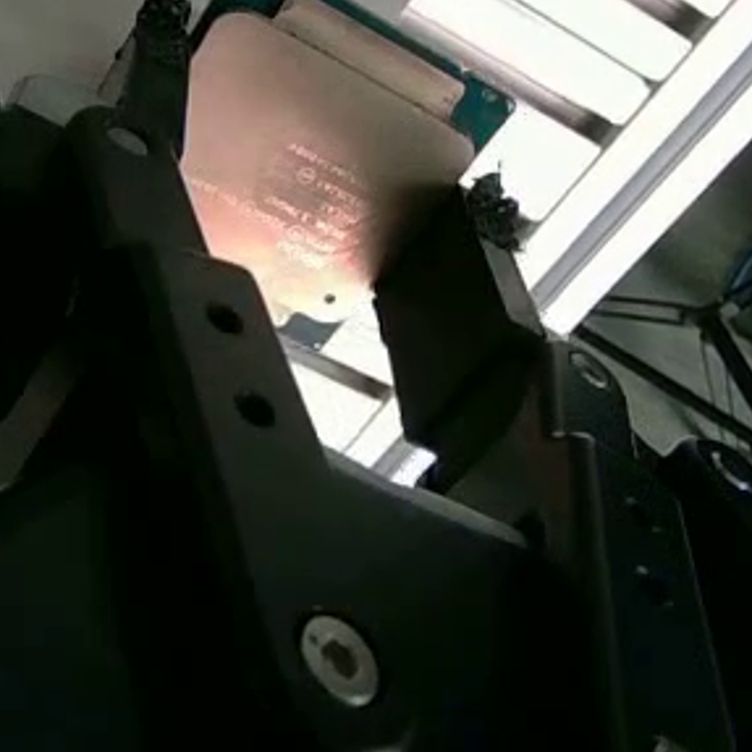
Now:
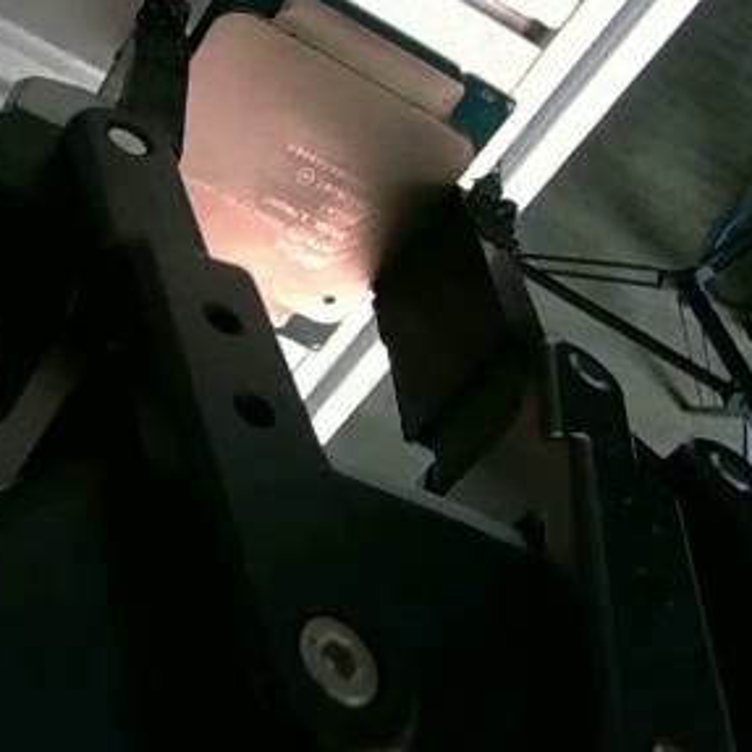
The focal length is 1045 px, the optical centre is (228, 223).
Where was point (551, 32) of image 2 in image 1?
[615, 128]
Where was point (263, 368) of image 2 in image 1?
on the gripper
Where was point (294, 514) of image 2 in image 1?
on the gripper
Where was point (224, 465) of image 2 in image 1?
on the gripper
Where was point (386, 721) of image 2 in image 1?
on the gripper
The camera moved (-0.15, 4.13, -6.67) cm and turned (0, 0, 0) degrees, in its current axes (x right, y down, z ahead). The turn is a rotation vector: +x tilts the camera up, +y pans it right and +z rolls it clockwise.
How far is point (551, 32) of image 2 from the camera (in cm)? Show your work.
In image 1: (615, 128)
Lens distortion: small
With the camera's turn undone = (615, 128) rotated by (0, 0, 0) degrees = (615, 128)
Disparity in y = 128 - 32 = 96 px
Pixels from centre = 128 - 223 = -95 px
Depth = (focal length × move down - pixels from centre × move ahead) / disparity = (1045 × 4.13 - (-95) × (-6.67)) / 96 = (4315.85 - 633.65) / 96 = 3682.2 / 96 = 38.4 cm
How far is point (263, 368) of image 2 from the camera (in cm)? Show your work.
In image 1: it moves with the camera, so can't triangulate
Depth ≈ 8.3 cm
